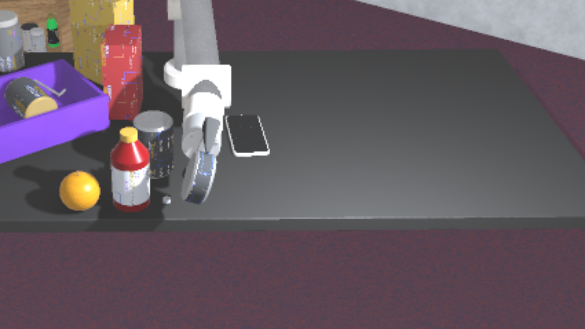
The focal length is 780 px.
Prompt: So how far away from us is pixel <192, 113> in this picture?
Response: Somewhere near 1.36 m.

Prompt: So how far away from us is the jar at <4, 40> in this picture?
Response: Somewhere near 1.70 m.

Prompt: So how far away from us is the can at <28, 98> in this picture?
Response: Somewhere near 1.52 m.

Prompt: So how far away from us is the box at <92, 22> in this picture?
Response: Somewhere near 1.66 m.

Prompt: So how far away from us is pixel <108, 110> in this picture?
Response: Somewhere near 1.57 m.

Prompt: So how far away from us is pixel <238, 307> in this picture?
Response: Somewhere near 2.11 m.

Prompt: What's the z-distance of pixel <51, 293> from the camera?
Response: The depth is 2.07 m.

